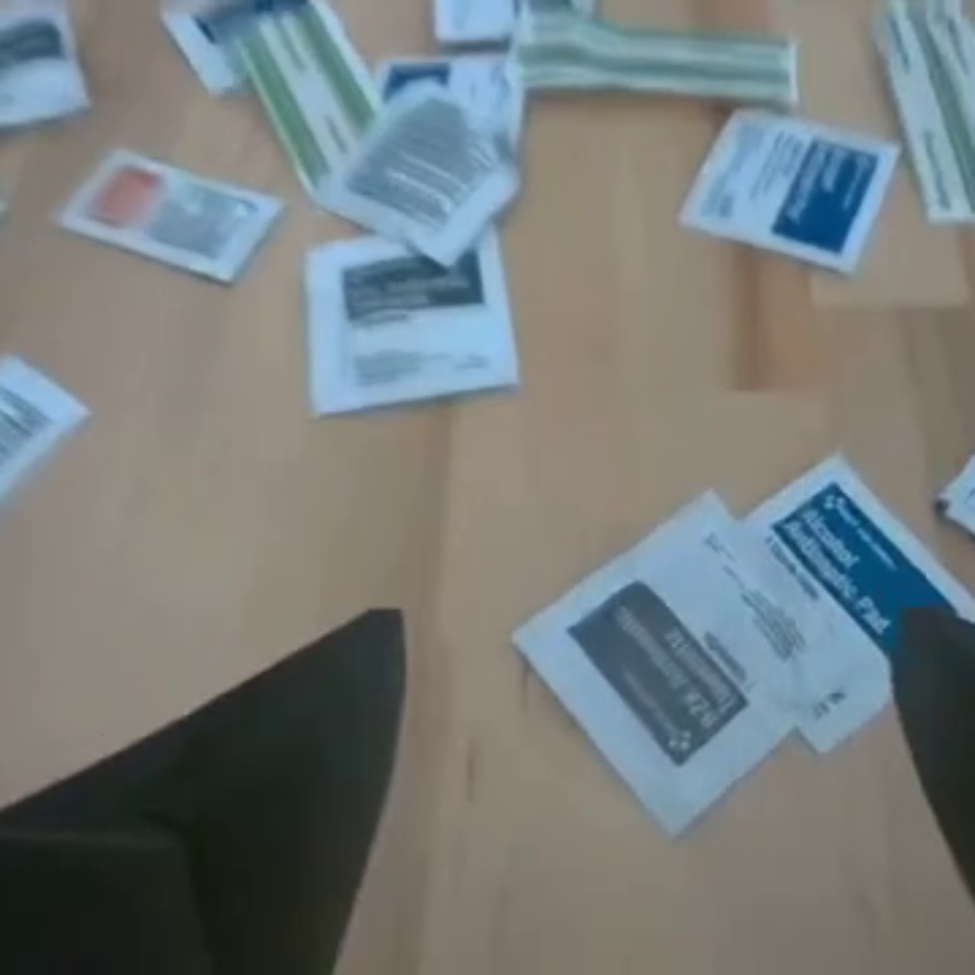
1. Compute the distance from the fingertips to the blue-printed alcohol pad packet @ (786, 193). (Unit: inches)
approx. 7.0 inches
